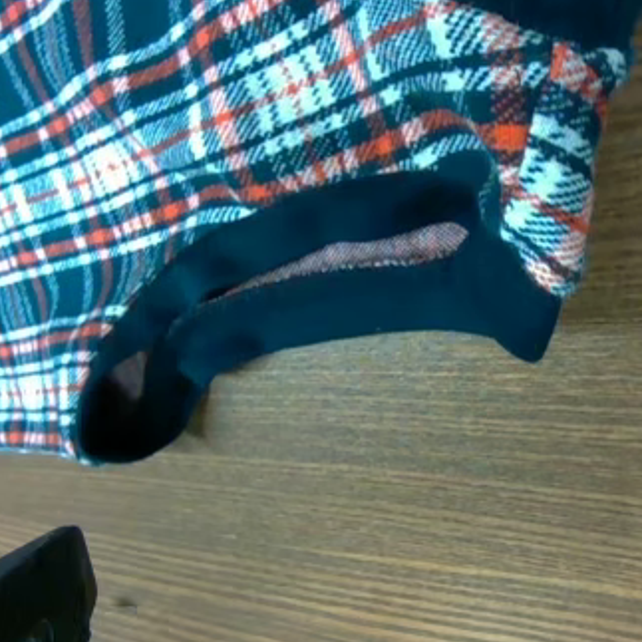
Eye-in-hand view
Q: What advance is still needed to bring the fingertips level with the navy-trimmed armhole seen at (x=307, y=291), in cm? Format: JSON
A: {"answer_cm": 9.7}
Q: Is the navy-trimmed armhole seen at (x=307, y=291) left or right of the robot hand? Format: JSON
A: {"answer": "left"}
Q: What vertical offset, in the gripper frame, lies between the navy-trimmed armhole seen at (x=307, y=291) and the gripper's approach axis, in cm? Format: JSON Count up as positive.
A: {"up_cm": 0.5}
